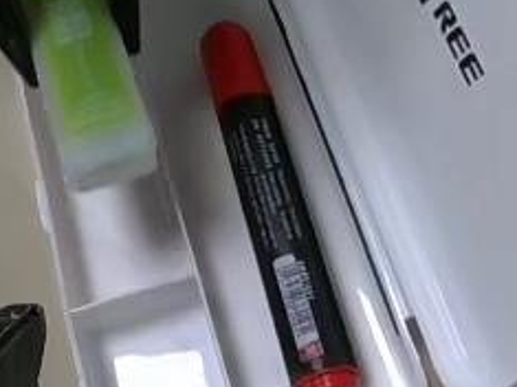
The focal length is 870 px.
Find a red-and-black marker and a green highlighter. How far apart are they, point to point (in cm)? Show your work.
Red-and-black marker: at (311, 328), depth ≈ 22.0 cm
Green highlighter: at (104, 137), depth ≈ 21.7 cm
Difference in the image plane ≈ 7.1 cm
Depth difference = 22.0 - 21.7 = 0.3 cm
Total distance = √(difference in the image plane² + depth difference²) = √(7.1² + 0.3²) = 7.1 cm
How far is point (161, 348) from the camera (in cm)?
23.7
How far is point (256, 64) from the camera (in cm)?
25.7
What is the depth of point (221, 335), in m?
0.237
